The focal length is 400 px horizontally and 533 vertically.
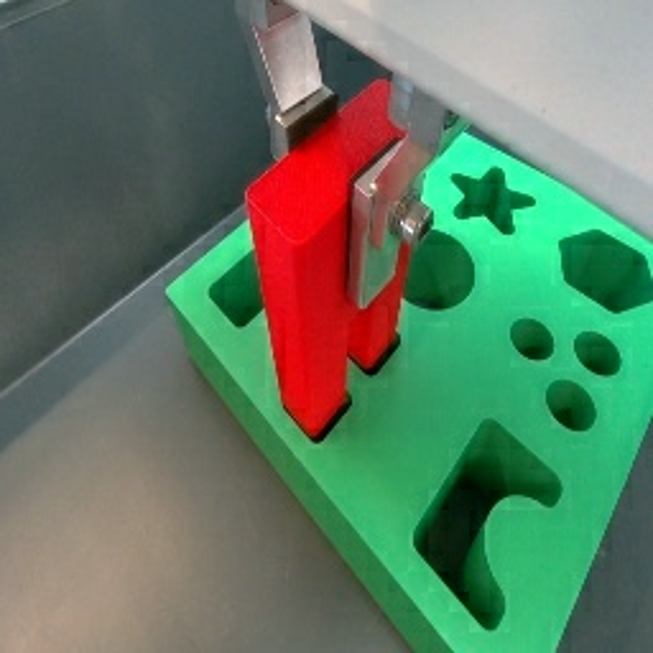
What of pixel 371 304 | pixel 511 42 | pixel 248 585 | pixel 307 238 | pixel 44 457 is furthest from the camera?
pixel 44 457

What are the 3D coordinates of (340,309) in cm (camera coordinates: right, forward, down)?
(0.8, 15.2, -0.5)

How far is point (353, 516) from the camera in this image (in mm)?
169

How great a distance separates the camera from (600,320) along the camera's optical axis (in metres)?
0.212

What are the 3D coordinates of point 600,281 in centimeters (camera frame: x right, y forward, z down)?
(18.5, 25.9, -2.2)

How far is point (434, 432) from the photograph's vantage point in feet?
0.611

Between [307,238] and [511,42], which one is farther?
[307,238]

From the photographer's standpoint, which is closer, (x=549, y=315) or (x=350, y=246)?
(x=350, y=246)

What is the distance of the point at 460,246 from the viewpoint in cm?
24.8

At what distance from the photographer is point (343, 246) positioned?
0.433ft

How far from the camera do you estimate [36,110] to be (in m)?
0.243

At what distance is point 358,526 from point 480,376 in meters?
0.085

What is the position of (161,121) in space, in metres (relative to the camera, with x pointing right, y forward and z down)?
(-0.116, 0.293, -0.114)

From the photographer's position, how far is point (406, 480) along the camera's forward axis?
0.176 metres

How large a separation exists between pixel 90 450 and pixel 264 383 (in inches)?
4.96

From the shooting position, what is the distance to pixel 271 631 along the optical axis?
0.193 metres

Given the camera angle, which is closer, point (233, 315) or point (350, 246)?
point (350, 246)

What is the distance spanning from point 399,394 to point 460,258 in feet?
0.303

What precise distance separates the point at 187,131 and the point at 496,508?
283 mm

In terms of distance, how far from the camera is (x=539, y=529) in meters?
0.162

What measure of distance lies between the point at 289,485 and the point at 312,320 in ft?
0.339

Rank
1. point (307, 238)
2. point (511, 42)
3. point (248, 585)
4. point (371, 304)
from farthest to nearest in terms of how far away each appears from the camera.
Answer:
point (248, 585), point (371, 304), point (307, 238), point (511, 42)

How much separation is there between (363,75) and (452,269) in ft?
0.752
